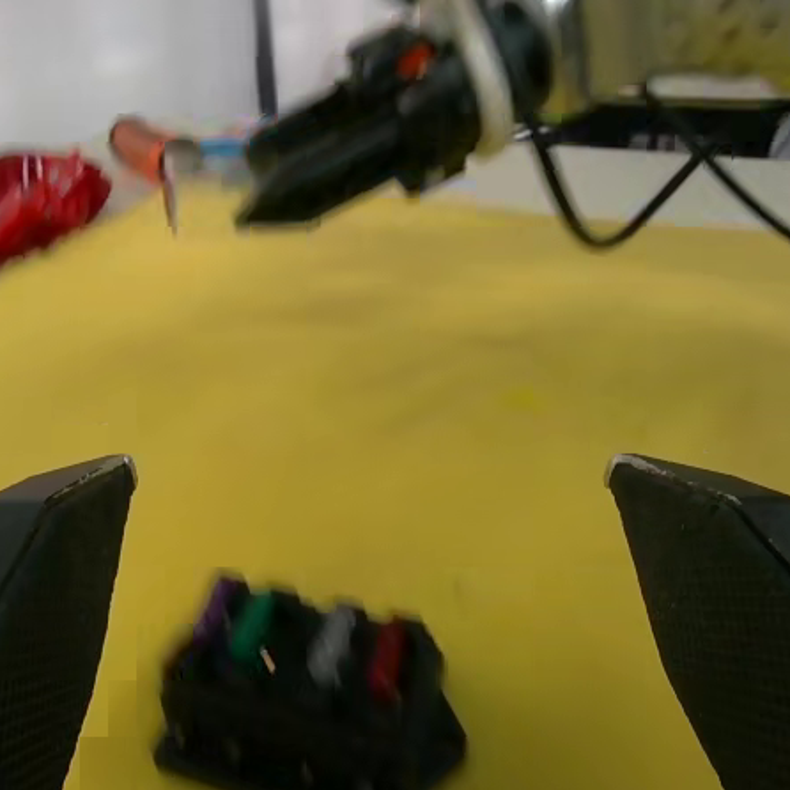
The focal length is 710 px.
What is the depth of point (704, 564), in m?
0.079
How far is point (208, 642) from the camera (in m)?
0.173
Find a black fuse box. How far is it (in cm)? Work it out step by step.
Position in the image: (335, 757)
Edge pixels: (163, 673), (464, 748)
Span in pixels = √((464 - 163)² + (748 - 673)²) = 310 px
True span ≈ 7.5 cm
Distance = focal length × true span / span in pixels = 710 × 7.5 / 310 = 17.2 cm
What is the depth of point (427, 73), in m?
0.269
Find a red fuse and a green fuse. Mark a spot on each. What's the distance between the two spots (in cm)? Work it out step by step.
Red fuse: pixel (390, 638), depth ≈ 16.5 cm
Green fuse: pixel (254, 624), depth ≈ 17.2 cm
Difference across the image ≈ 3.3 cm
Depth difference = 17.2 - 16.5 = 0.7 cm
Straight-line distance = √(difference across the image² + depth difference²) = √(3.3² + 0.7²) = 3.4 cm
